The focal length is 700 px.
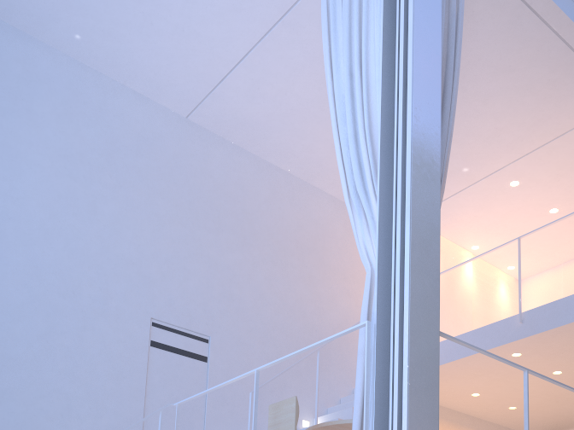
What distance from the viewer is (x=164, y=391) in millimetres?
3792

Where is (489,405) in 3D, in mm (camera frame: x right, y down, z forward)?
(1558, 1370, 5288)

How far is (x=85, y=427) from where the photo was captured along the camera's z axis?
343cm

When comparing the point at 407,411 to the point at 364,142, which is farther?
the point at 364,142

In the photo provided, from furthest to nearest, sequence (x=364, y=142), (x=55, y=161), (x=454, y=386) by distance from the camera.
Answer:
(x=454, y=386), (x=55, y=161), (x=364, y=142)

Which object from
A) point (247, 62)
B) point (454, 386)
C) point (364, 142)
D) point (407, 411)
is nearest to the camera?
point (407, 411)

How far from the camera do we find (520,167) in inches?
191

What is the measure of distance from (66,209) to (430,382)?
7.68ft

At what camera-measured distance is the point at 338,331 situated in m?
4.78

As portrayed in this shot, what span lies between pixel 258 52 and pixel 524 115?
153cm

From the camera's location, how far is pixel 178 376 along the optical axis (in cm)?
388

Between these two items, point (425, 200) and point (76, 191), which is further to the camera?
point (76, 191)

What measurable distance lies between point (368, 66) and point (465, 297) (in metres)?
2.72

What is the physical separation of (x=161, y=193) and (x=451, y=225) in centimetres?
221

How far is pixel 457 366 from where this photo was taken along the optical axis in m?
4.60

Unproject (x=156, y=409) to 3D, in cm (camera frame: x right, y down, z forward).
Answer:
(-71, 98, 372)

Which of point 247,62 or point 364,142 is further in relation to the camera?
point 247,62

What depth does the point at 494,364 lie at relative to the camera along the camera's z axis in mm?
4546

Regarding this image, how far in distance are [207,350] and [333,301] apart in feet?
3.62

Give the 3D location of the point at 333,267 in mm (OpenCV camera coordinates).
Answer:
(311, 334, 4975)

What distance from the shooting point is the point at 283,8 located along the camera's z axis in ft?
13.0

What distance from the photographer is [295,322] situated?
15.0 ft

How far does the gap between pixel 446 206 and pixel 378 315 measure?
9.64ft
